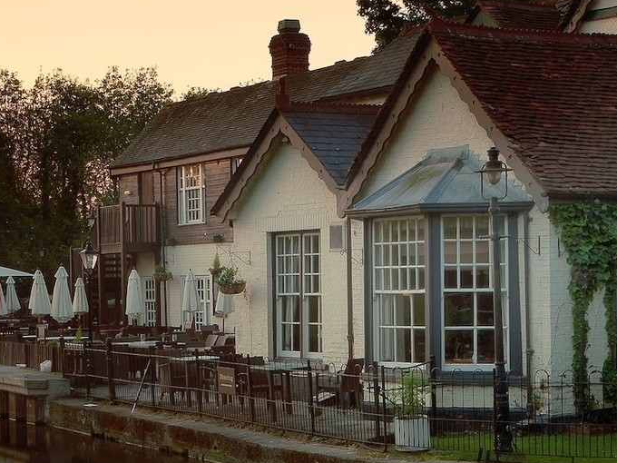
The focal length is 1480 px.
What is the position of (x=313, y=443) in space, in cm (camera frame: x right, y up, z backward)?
(7, -304, -2106)

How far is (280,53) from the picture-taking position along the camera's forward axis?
43.1 metres

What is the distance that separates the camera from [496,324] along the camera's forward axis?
64.0 feet

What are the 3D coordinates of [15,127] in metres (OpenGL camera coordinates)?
(-14.98, 5.30, -77.04)

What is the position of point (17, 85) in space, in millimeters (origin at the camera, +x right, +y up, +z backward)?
(-15035, 7511, -77903)

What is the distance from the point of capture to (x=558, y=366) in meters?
21.3

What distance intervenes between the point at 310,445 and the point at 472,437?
7.54ft

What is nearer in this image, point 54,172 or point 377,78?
point 377,78

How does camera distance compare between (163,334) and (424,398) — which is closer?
(424,398)

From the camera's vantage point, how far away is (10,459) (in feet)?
87.2

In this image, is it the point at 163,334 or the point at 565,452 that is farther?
the point at 163,334

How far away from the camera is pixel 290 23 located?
1683 inches

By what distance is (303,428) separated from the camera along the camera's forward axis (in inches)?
866

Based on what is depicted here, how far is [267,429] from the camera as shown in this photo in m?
22.6

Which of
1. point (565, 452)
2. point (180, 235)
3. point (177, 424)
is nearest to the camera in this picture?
point (565, 452)

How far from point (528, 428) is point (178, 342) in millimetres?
11772

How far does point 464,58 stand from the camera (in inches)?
908

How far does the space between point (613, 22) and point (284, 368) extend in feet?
29.4

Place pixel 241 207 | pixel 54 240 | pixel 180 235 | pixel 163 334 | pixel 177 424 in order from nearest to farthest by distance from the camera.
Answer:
pixel 177 424
pixel 241 207
pixel 163 334
pixel 180 235
pixel 54 240

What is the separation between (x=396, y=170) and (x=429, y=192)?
7.30 feet

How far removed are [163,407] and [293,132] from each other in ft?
17.9

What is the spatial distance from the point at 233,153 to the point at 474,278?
57.3ft

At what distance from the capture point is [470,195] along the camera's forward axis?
72.1ft
